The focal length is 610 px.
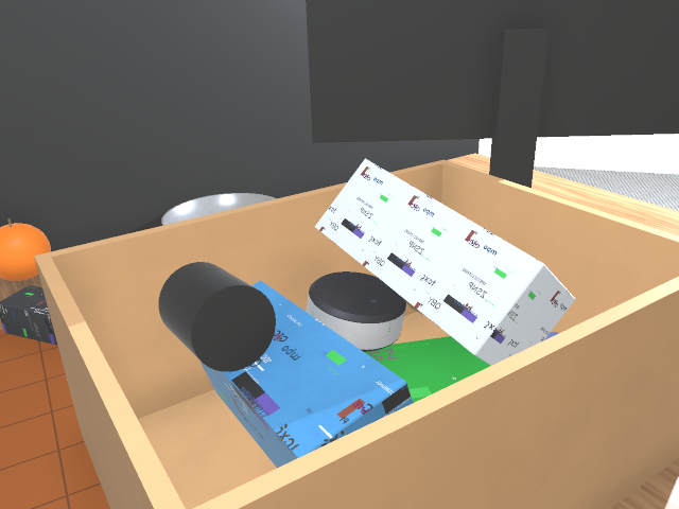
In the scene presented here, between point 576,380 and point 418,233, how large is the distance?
0.494ft

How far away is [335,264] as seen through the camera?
59.6 cm

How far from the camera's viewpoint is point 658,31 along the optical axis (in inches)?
31.14

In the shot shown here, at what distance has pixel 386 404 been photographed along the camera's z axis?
32.8 cm

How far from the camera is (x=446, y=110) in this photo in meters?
0.84

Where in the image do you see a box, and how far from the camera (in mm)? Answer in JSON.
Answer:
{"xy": [446, 265], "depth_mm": 414}

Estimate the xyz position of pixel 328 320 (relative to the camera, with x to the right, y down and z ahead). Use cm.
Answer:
(-0.9, 5.4, 49.4)

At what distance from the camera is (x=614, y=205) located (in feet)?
3.22

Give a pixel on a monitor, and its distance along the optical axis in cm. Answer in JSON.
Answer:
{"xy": [492, 72], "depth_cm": 81.5}

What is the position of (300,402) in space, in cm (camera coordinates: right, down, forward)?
(-2.2, 8.4, 34.4)

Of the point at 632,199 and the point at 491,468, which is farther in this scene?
the point at 632,199

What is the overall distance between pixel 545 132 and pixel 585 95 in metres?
0.07

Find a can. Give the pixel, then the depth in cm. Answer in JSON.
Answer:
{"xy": [358, 309], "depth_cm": 49.6}

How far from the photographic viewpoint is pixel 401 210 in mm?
458

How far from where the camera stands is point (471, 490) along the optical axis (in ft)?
1.05

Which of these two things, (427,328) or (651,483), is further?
(427,328)

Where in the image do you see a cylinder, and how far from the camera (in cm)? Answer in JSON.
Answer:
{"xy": [216, 316], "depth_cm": 36.6}

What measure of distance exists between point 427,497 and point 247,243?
0.965 ft

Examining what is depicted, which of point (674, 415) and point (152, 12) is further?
point (152, 12)

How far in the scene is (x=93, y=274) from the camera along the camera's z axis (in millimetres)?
466

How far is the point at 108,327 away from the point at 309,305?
0.16m
